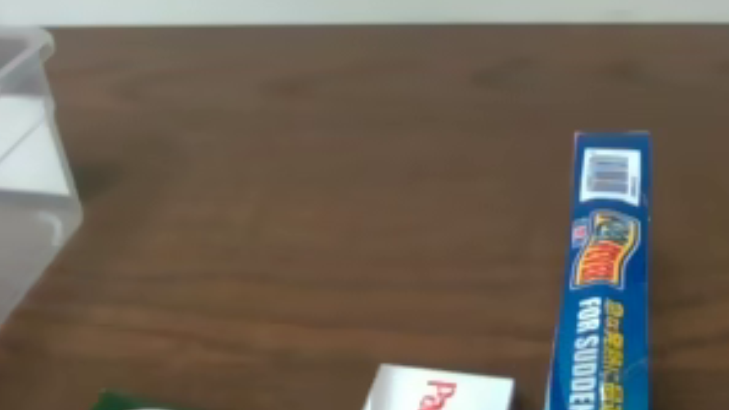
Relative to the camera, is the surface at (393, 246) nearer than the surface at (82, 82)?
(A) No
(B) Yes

B

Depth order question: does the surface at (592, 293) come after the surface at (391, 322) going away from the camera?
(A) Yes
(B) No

B

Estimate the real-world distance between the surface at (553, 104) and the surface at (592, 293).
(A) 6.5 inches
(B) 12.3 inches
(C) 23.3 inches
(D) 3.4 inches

B

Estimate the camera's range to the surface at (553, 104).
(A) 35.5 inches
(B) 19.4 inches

B

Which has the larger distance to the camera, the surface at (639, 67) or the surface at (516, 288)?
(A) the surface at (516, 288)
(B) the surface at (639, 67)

B

